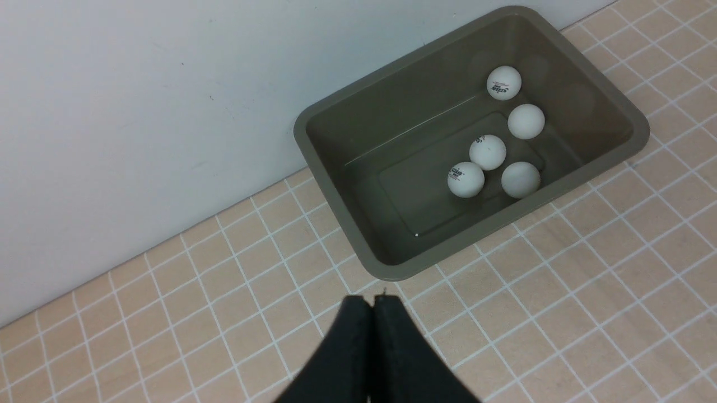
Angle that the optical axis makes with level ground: 61 degrees
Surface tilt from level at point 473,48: 80 degrees
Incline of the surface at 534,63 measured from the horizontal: 80 degrees
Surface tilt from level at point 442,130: 1 degree
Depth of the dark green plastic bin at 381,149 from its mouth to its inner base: 4 inches
